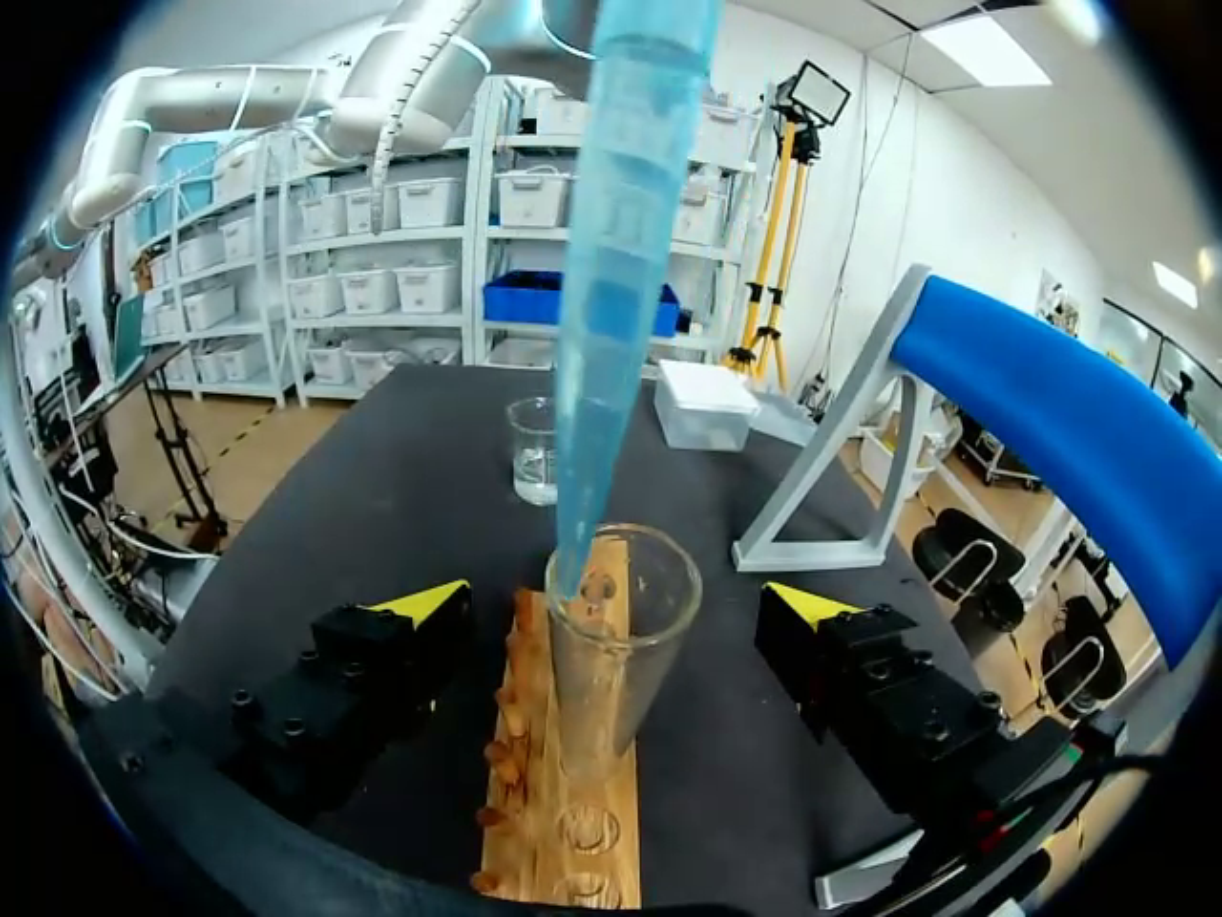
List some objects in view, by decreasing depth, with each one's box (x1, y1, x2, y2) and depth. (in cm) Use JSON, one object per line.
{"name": "white storage bin", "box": [861, 430, 934, 501], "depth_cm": 184.4}
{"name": "white storage bin", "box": [307, 346, 351, 386], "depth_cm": 179.0}
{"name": "white storage bin", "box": [393, 262, 458, 313], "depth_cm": 160.7}
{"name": "white storage bin", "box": [338, 269, 397, 315], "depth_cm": 158.1}
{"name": "blue plastic bin", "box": [483, 271, 680, 336], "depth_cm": 157.2}
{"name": "white storage bin", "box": [288, 275, 344, 319], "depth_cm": 153.0}
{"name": "white storage bin", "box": [672, 181, 726, 246], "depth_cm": 143.3}
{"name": "white storage bin", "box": [395, 178, 462, 229], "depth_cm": 141.3}
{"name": "white storage bin", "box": [300, 195, 348, 241], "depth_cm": 137.1}
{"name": "white storage bin", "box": [344, 187, 399, 235], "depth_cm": 136.4}
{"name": "white storage bin", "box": [496, 166, 571, 227], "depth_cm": 135.7}
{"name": "white storage bin", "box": [691, 105, 758, 168], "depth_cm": 126.5}
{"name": "white storage bin", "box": [537, 88, 590, 136], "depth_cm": 120.1}
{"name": "white storage bin", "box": [655, 361, 758, 451], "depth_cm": 45.6}
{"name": "glass beaker", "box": [506, 397, 558, 506], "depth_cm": 36.2}

